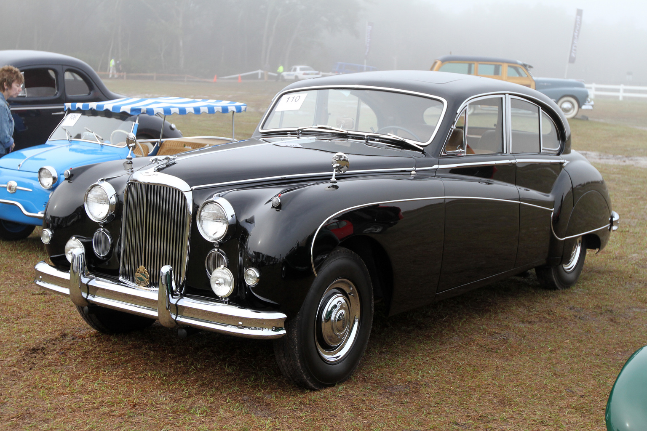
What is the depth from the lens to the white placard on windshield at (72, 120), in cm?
699.6
